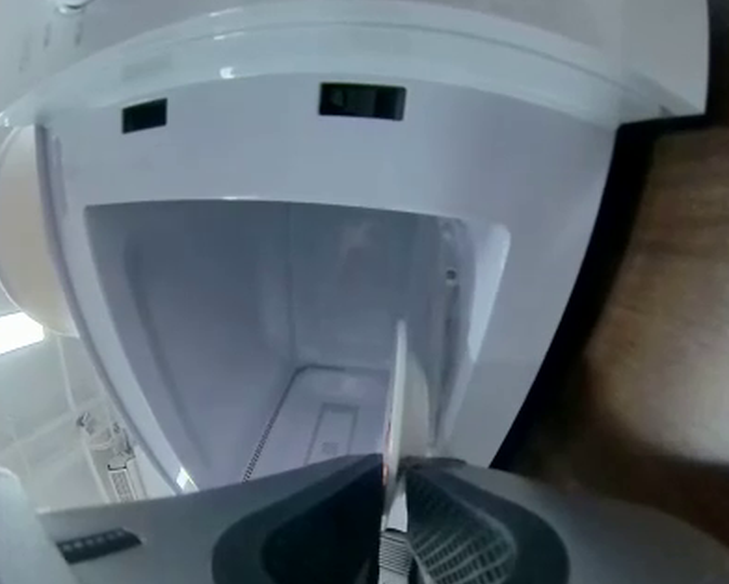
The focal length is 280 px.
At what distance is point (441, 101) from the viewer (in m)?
0.069

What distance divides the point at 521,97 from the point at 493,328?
76 millimetres

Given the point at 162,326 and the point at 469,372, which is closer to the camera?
the point at 469,372

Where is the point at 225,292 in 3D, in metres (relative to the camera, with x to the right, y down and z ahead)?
(-0.122, 0.000, 0.239)

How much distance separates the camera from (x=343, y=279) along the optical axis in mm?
382

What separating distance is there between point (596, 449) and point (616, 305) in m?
0.056

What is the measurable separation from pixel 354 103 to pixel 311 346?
0.386 meters

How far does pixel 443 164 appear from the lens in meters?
0.076

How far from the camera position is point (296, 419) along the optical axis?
34.8 centimetres

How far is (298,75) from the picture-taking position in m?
0.071

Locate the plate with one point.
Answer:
(393, 387)

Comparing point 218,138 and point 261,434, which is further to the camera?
point 261,434

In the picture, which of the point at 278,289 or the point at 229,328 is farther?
the point at 278,289

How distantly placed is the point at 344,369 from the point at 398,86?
0.401 meters

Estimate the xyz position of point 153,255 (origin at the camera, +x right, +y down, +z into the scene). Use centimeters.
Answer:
(-12.0, -2.2, 14.2)

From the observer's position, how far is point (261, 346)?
333mm

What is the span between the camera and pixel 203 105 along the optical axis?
76 mm

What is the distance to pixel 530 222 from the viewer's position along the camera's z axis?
78 mm
